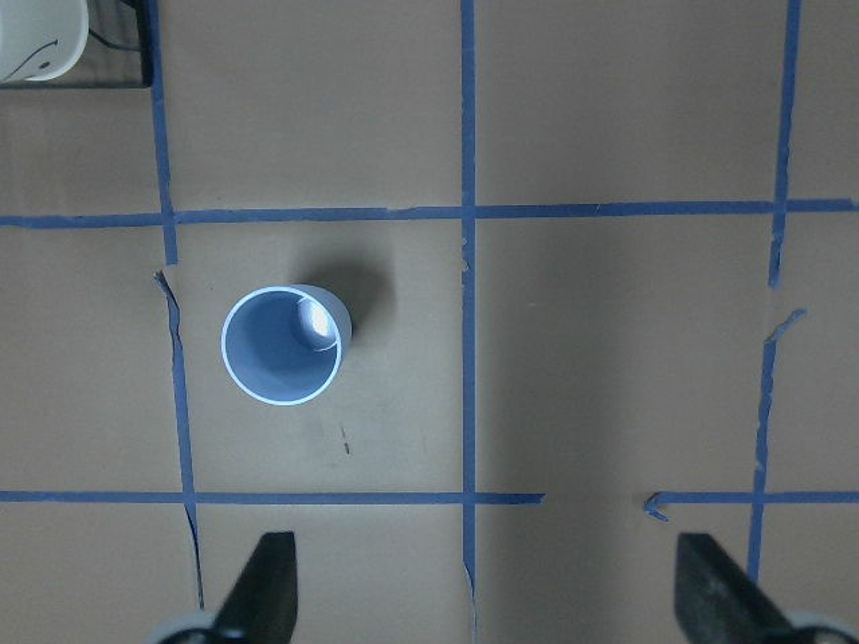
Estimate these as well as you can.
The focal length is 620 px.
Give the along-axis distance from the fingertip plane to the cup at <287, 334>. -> 34.1 cm
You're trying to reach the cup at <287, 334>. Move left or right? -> left
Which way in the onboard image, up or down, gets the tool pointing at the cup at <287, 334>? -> up
